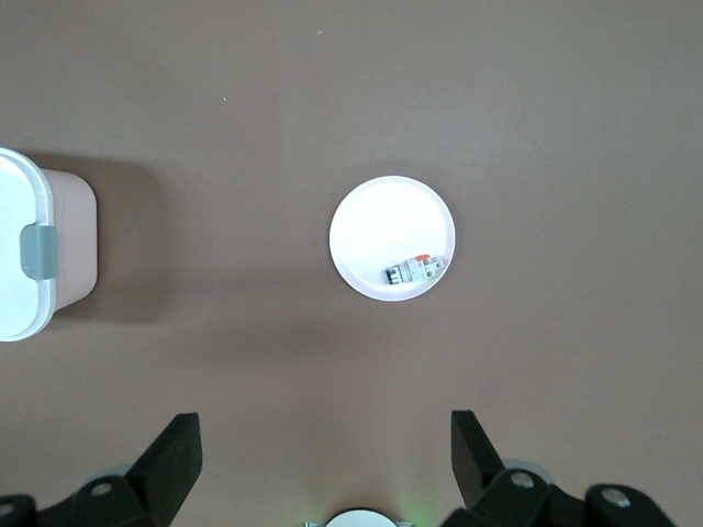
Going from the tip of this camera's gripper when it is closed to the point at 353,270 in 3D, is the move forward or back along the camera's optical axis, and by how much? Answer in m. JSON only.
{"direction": "forward", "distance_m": 0.482}

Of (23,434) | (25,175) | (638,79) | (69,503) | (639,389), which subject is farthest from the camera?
(23,434)

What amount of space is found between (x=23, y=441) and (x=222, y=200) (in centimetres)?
54.8

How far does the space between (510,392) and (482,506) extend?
641 millimetres

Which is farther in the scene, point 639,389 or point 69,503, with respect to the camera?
point 639,389

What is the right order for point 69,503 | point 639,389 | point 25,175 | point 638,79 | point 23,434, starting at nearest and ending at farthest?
point 69,503, point 25,175, point 638,79, point 639,389, point 23,434

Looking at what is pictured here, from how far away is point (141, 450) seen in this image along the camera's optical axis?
716 millimetres

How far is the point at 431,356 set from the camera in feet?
2.202

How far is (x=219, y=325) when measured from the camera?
675 mm

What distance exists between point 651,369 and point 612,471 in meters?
0.184

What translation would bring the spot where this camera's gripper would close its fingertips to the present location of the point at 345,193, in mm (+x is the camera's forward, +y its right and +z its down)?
(472, -2, -166)

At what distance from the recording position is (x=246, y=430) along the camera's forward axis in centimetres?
70.3

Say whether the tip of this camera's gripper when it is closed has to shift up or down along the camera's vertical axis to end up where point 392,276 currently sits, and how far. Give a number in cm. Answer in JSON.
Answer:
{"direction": "up", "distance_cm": 4.4}

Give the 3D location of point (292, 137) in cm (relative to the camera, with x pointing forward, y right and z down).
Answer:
(62.4, -9.0, -18.8)

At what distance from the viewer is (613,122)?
0.605m

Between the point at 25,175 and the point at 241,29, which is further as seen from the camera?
the point at 241,29

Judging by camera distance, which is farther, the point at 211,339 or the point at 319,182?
the point at 211,339

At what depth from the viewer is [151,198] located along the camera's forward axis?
25.42 inches

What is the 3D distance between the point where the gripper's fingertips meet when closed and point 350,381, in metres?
0.534

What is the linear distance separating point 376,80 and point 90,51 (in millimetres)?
419

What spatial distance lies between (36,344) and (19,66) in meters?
0.429

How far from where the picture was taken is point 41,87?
0.624 metres

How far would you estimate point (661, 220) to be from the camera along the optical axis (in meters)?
0.625

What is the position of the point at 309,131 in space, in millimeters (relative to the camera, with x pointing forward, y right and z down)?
(622, -65, -197)

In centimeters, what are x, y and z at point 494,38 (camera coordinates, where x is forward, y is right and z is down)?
(59.2, 19.8, -31.8)

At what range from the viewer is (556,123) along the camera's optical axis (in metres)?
0.608

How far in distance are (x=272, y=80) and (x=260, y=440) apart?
0.569m
